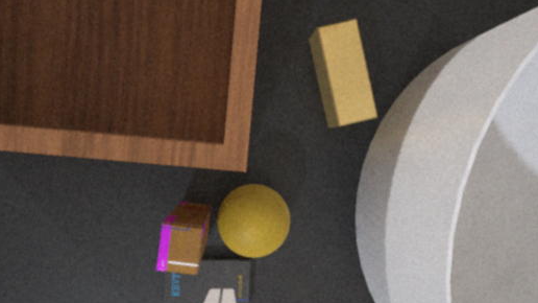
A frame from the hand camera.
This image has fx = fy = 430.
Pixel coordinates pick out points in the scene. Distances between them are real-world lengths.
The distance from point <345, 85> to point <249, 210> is 82mm.
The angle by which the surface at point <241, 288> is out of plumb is 90 degrees.
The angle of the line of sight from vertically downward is 5 degrees.
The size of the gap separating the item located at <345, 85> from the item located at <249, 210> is 48mm.
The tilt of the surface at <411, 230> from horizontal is 89 degrees.
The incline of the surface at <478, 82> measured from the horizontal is 89 degrees.
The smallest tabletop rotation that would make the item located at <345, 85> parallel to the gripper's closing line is 77 degrees.
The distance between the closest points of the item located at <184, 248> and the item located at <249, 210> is 5mm.
